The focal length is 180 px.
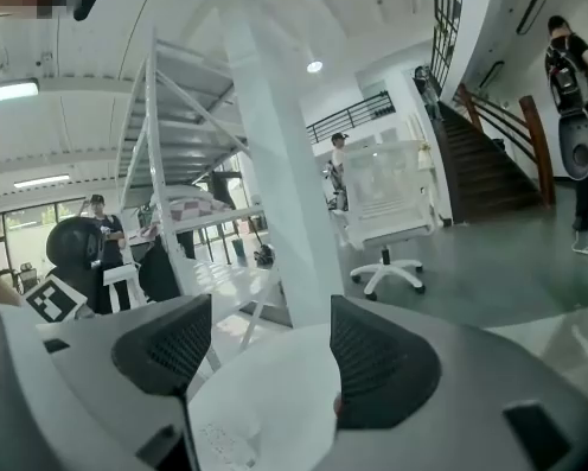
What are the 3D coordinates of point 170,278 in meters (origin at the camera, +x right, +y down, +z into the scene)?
(-0.412, 0.157, 0.523)

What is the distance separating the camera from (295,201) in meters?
0.729

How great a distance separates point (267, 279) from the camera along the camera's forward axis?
36.41 inches

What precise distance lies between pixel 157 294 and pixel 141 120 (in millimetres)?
1209

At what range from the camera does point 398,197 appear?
3.116 feet

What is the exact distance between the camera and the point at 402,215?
0.960m

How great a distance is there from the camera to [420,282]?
3.247 feet

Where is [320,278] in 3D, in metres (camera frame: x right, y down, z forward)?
(0.120, 0.192, 0.810)

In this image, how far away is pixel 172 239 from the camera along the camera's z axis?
515 millimetres

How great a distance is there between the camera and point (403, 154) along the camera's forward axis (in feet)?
2.746

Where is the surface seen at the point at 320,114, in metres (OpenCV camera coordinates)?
(0.977, -3.905, 5.088)

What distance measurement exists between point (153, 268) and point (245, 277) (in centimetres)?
61.3

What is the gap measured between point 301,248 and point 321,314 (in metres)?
0.339

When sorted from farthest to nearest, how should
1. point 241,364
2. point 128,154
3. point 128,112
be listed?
point 128,154, point 128,112, point 241,364

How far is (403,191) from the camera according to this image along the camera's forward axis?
36.92 inches

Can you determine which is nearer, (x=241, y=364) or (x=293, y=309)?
(x=241, y=364)

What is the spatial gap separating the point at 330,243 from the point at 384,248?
1.798 feet

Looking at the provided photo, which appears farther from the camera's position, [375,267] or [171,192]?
[375,267]

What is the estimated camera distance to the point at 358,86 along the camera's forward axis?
423.4 cm

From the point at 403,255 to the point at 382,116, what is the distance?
4.625 meters

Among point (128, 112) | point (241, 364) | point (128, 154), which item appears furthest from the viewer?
point (128, 154)

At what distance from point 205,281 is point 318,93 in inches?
249.40
